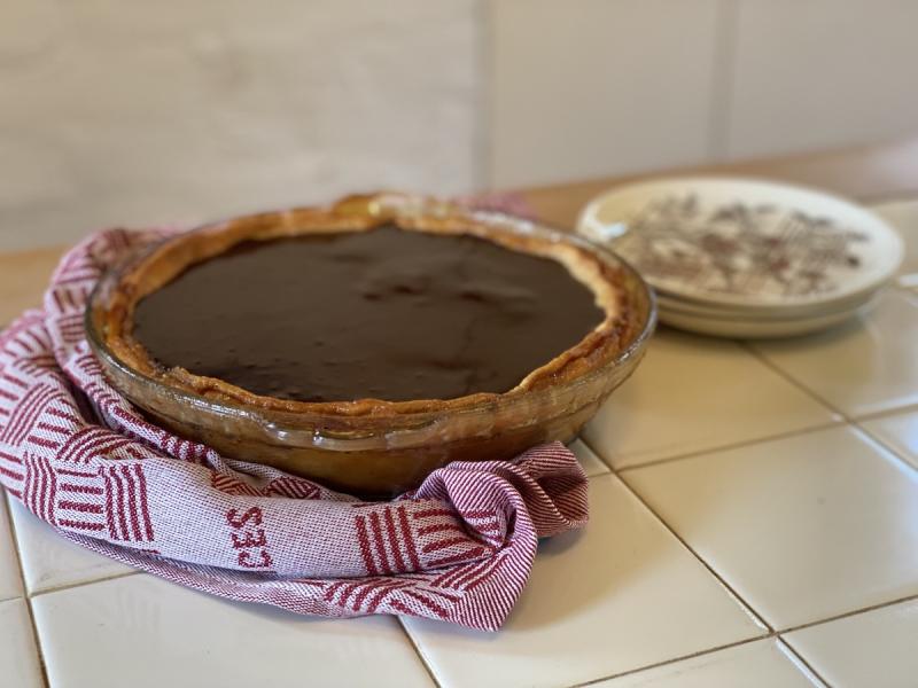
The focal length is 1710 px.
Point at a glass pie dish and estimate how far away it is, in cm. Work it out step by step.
Position in the image: (371, 428)
Endpoints: (137, 405), (642, 354)
Apparent size = sqrt((642 - 137)^2 + (405 - 354)^2) = 508 px
True size ≈ 20.5 cm
Distance = focal length * true size / apparent size = 1710 * 20.5 / 508 = 69.0 cm
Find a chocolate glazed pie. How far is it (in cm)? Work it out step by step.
Position in the image: (372, 337)
Endpoints: (92, 342), (652, 328)
Apparent size = sqrt((652 - 92)^2 + (342 - 328)^2) = 560 px
True size ≈ 24.6 cm
Distance = focal length * true size / apparent size = 1710 * 24.6 / 560 = 75.1 cm
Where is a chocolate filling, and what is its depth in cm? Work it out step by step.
Position in the image: (367, 315)
Endpoints: (137, 319), (601, 312)
Apparent size = sqrt((601 - 137)^2 + (319 - 312)^2) = 464 px
True size ≈ 21.0 cm
Distance = focal length * true size / apparent size = 1710 * 21.0 / 464 = 77.4 cm
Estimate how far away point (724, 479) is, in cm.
73.1
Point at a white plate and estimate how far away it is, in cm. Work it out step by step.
Position in the image: (745, 242)
Endpoints: (580, 221), (901, 260)
Apparent size = sqrt((901 - 580)^2 + (260 - 221)^2) = 323 px
True size ≈ 17.4 cm
Distance = focal length * true size / apparent size = 1710 * 17.4 / 323 = 92.1 cm
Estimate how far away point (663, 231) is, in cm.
93.1
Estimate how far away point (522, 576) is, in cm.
65.2
